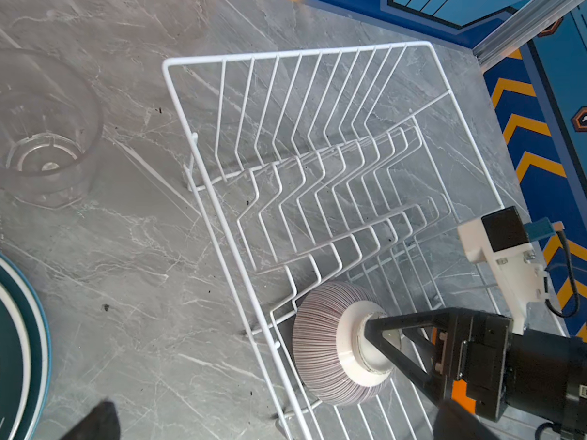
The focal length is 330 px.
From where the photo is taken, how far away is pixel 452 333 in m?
0.228

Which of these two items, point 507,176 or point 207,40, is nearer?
point 207,40

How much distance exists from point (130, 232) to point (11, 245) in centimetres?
8.7

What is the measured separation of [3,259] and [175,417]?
17.4cm

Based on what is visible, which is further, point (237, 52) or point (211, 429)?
point (237, 52)

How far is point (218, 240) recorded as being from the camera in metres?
0.330

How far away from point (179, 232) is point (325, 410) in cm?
22.7

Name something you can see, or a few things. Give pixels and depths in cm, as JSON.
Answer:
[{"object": "prongs", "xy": [333, 184], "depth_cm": 42.5}]

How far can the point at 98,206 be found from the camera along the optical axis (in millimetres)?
285

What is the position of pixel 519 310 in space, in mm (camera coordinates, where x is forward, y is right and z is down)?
(256, 174, 66)

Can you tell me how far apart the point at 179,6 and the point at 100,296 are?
0.323 m

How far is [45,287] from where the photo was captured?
0.819ft

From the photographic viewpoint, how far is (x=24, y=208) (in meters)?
0.258

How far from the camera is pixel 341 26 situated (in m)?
0.530

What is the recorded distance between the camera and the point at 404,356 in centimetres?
25.9

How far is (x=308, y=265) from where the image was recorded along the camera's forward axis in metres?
0.373

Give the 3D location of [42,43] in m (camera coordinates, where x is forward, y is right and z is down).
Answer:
(0.303, -0.238, -0.155)

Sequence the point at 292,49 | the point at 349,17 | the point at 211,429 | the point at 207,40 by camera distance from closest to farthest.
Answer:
1. the point at 211,429
2. the point at 207,40
3. the point at 292,49
4. the point at 349,17
